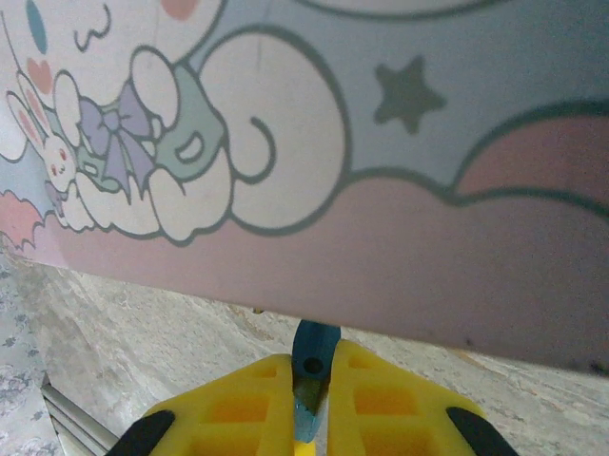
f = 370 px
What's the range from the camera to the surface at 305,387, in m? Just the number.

0.086

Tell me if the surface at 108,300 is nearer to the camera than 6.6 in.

Nope.

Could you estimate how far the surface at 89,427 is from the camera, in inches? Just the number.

16.2

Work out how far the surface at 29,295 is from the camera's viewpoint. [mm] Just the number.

403

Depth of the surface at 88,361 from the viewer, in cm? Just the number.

34.6

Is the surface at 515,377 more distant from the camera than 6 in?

Nope.

